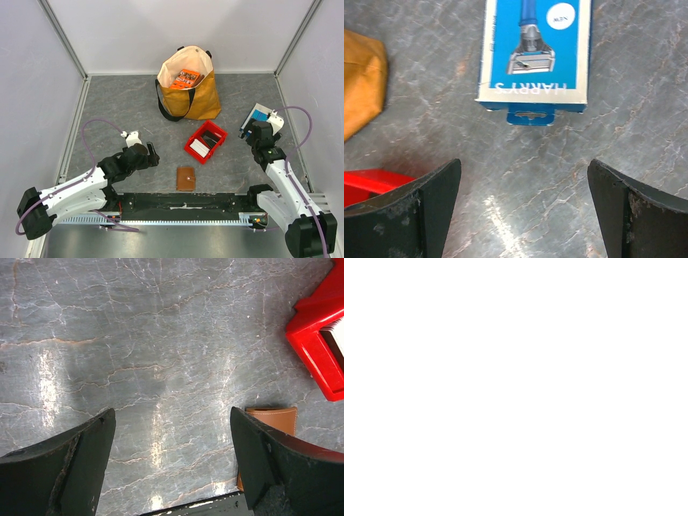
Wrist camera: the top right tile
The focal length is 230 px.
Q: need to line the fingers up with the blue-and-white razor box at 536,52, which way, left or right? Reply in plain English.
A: Right, that's it.
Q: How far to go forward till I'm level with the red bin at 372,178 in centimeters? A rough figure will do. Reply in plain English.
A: 3 cm or so.
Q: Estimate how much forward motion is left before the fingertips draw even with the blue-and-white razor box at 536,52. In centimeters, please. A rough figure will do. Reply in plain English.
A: 14 cm.
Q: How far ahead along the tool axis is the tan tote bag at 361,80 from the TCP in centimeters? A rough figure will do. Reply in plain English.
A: Approx. 15 cm.
